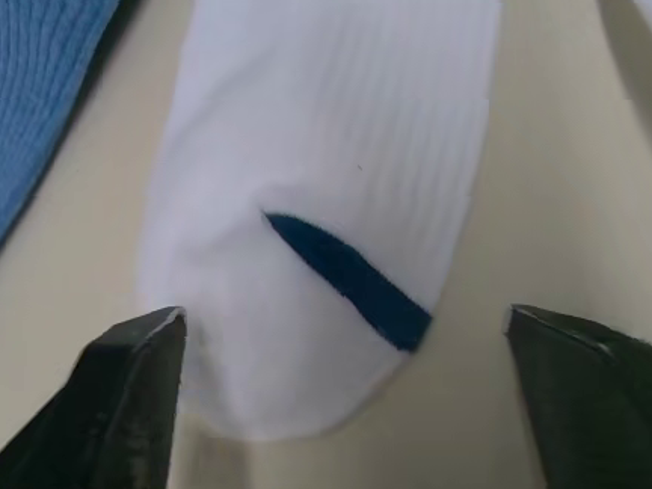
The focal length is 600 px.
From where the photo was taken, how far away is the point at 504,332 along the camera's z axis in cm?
10.1

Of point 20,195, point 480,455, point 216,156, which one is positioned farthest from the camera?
point 20,195

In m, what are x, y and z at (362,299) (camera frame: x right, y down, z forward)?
(0.006, 0.010, 0.107)

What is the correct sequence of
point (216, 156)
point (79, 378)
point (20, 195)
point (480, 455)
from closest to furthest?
point (79, 378) < point (480, 455) < point (216, 156) < point (20, 195)

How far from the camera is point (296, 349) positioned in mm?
108

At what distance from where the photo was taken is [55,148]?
16.5cm

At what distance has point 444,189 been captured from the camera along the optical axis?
0.111 metres

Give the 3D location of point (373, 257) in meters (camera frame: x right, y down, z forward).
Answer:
(0.008, 0.002, 0.108)

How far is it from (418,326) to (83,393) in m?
0.058

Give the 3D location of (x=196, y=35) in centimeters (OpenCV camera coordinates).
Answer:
(-3.2, -5.1, 14.6)

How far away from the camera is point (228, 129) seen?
124mm

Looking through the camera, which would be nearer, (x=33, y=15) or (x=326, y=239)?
(x=326, y=239)

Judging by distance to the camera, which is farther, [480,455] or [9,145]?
[9,145]

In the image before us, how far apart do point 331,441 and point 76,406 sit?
5.1 cm

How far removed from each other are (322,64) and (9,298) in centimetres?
10.2

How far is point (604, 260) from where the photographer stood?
0.327 ft

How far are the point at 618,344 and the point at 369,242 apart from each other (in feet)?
0.148

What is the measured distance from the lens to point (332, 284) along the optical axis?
4.25 inches

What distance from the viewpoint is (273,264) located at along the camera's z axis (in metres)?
0.111

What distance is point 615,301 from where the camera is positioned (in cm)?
9.7

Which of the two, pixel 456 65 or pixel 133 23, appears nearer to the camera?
pixel 456 65

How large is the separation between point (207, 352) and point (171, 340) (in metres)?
0.019

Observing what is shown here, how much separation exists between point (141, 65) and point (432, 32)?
81 millimetres
